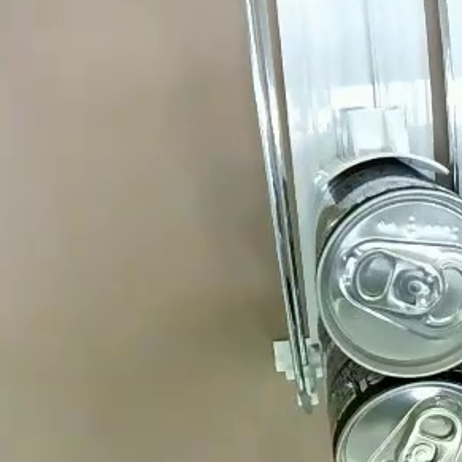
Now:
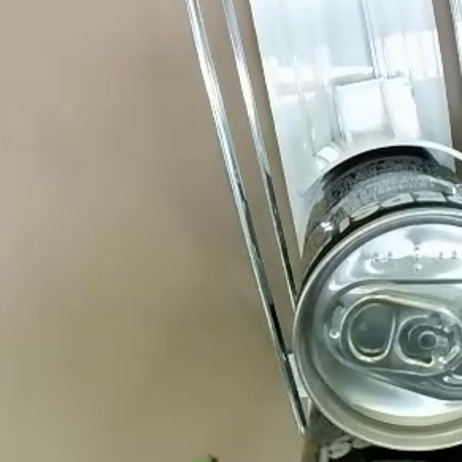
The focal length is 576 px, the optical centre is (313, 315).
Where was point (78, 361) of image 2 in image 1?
[91, 334]
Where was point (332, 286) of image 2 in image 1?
[346, 244]
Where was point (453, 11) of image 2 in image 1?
[445, 62]
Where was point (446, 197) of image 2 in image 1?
[432, 185]
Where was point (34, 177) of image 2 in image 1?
[73, 164]
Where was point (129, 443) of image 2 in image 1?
[127, 416]
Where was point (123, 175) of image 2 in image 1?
[153, 170]
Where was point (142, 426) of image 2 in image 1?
[141, 400]
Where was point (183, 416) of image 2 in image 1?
[180, 393]
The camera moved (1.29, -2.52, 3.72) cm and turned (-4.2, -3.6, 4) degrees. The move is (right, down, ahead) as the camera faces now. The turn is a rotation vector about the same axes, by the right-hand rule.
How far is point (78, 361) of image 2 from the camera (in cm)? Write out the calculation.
Match in image 1: (91, 334)
Lens distortion: too large to triangulate
Depth ≈ 25.8 cm
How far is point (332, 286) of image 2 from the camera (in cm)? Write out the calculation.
Match in image 1: (346, 244)
Lens distortion: small
Without the rotation = (346, 244) rotated by (4.2, 3.6, -4) degrees = (376, 197)
Parallax in y = 197 − 286 = -89 px
Pixels from centre = 197 − 315 = -118 px
Depth = (focal length × move down − pixels from centre × move ahead) / parallax = (576 × (-2.52) − (-118) × 3.72) / (-89) = (-1451.52 − (-438.96)) / (-89) = -1012.56 / (-89) = 11.4 cm
